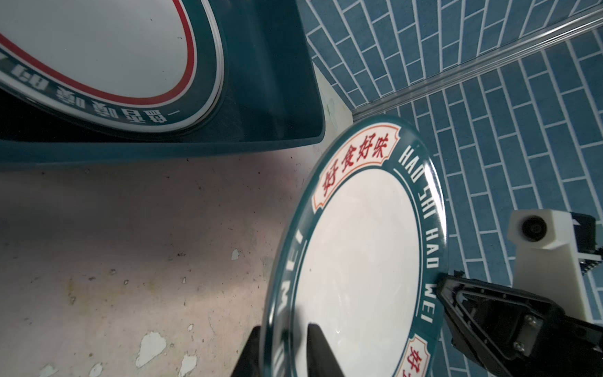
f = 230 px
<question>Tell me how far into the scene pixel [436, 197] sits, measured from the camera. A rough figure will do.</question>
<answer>19 centimeters.</answer>
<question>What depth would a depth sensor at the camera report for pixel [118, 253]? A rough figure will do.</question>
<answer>15 centimeters.</answer>
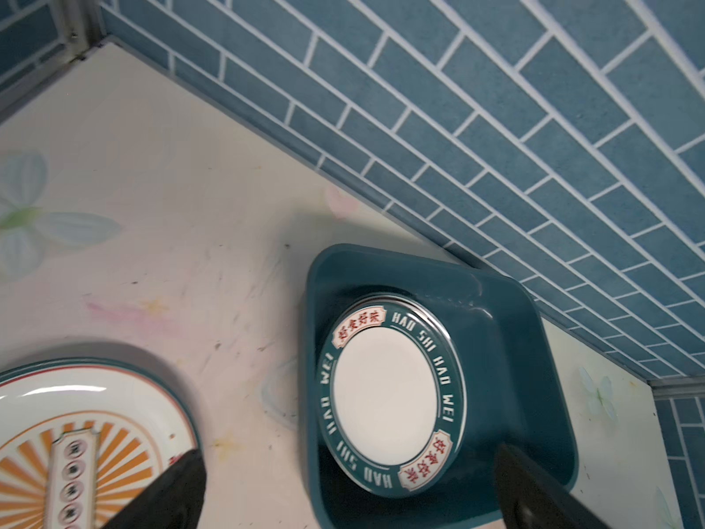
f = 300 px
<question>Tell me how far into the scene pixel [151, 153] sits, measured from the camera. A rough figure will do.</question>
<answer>33 centimeters.</answer>
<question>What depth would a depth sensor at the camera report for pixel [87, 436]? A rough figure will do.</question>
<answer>22 centimeters.</answer>
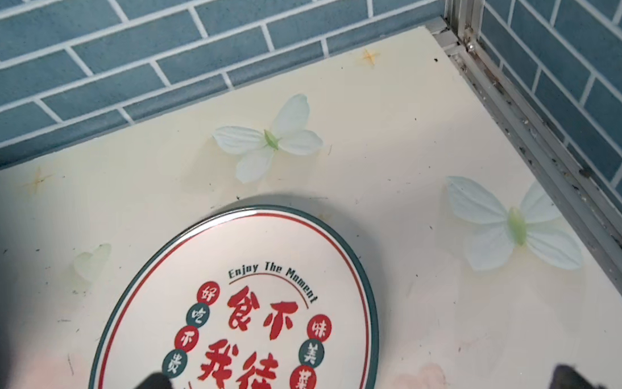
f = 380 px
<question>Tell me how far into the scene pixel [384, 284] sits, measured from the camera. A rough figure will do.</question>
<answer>30 centimeters.</answer>
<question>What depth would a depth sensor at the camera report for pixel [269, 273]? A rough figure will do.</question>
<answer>33 centimeters.</answer>
